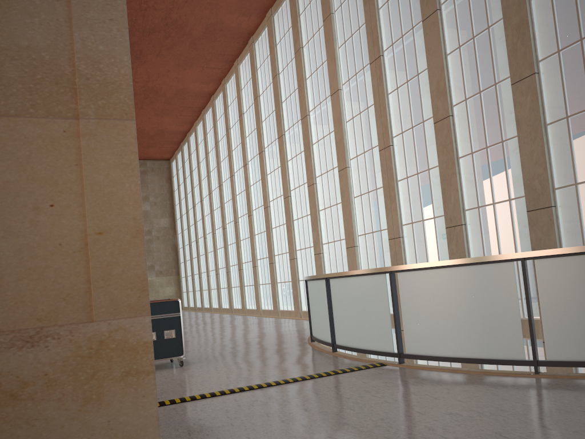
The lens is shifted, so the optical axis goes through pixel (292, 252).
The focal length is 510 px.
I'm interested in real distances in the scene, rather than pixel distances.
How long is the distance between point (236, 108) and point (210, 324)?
18.1 metres

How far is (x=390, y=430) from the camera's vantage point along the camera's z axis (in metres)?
5.34

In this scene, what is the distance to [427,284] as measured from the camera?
8.48 metres

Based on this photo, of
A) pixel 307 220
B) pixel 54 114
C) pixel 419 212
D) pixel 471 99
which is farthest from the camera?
pixel 307 220

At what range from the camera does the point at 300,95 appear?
26060mm

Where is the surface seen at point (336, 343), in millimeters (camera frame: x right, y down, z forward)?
(960, 2002, 11108)

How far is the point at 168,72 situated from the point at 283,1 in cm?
1204

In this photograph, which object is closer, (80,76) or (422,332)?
(80,76)

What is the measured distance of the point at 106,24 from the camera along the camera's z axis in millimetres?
5340

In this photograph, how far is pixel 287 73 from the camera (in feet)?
90.8

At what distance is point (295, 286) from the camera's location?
28250 mm

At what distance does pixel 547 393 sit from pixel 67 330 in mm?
5562

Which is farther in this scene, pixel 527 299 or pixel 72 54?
pixel 527 299

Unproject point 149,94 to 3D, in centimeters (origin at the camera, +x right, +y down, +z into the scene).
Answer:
(-1119, -1240, 3952)

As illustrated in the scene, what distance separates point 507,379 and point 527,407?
5.00 feet

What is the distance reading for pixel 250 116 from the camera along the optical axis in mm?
33505

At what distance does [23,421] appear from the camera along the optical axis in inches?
185

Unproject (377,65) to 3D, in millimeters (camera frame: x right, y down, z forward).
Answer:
(3287, -7249, 19586)

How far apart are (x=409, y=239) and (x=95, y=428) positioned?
50.0 ft

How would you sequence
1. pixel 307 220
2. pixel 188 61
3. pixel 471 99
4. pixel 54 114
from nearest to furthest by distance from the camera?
pixel 54 114 < pixel 471 99 < pixel 307 220 < pixel 188 61

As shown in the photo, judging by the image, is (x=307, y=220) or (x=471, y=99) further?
(x=307, y=220)

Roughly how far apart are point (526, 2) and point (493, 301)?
9.68 metres

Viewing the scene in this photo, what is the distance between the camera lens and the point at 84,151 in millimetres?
5138
